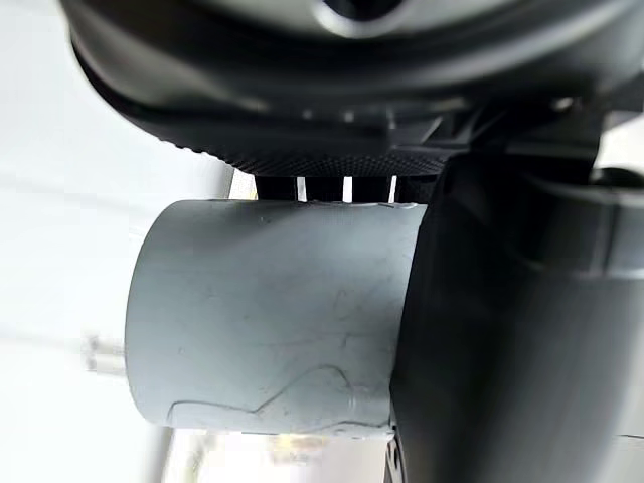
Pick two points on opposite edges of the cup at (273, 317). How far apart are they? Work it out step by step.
True span ≈ 6.0 cm
Edges: (270, 433), (276, 204)
Apparent span = √((276 - 270)² + (433 - 204)²) = 229 px
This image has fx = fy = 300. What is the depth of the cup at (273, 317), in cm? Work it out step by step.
Depth = focal length × true span / apparent span = 300 × 6.0 / 229 = 7.9 cm
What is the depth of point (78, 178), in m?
0.69
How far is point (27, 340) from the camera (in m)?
0.74
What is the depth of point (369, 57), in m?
0.04
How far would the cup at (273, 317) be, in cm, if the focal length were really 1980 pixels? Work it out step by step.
Depth = focal length × true span / apparent span = 1980 × 6.0 / 229 = 51.9 cm
